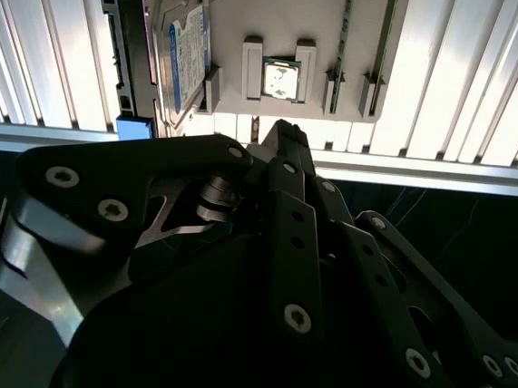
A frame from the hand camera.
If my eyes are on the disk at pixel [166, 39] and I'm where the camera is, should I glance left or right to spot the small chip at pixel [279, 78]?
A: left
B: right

B

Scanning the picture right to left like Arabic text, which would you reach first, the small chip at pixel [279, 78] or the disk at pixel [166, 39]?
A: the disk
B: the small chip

B

